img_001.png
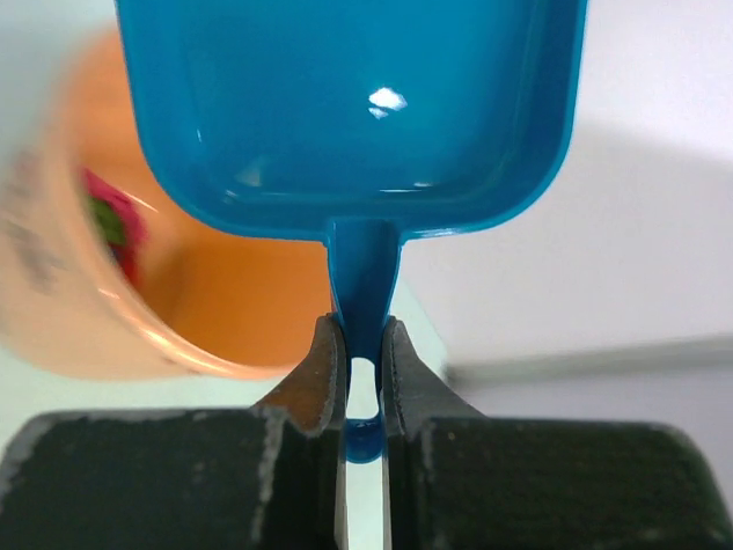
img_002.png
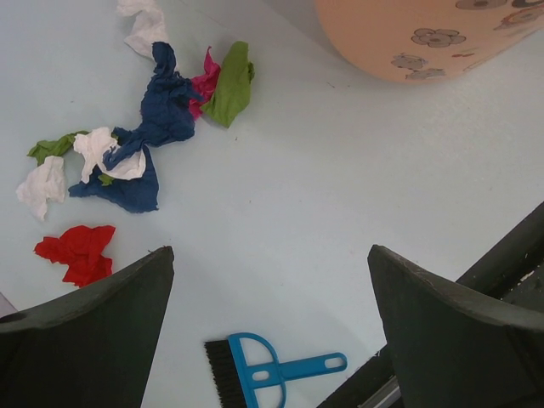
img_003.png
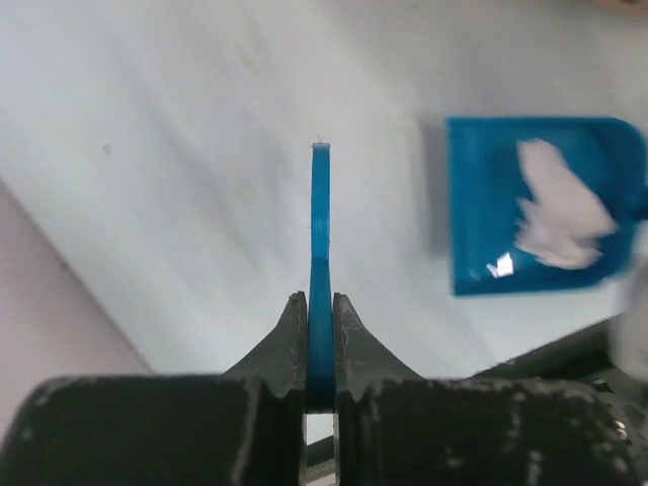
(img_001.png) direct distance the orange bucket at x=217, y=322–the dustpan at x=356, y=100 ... 0.348 m.
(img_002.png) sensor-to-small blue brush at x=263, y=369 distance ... 0.378 m.
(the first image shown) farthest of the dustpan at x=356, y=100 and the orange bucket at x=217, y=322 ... The orange bucket.
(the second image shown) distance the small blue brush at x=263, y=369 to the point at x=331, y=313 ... 0.102 m.
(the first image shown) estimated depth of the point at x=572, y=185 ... 0.660 m.
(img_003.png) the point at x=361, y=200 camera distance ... 0.306 m.
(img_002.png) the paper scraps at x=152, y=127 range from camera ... 0.360 m.
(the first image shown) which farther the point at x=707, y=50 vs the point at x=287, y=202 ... The point at x=707, y=50.
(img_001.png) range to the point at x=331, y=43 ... 0.122 m.
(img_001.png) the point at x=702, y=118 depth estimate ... 0.547 m.
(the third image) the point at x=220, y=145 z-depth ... 0.308 m.
